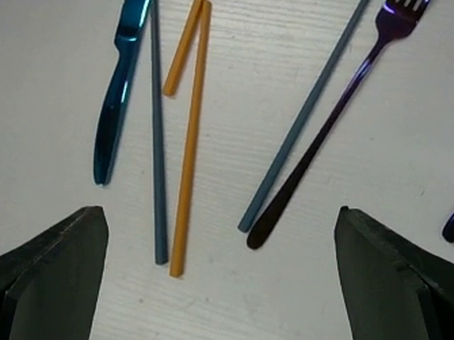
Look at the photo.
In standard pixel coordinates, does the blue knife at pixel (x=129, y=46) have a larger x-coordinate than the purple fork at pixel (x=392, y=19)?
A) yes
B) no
B)
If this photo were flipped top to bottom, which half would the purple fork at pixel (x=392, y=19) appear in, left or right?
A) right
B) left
A)
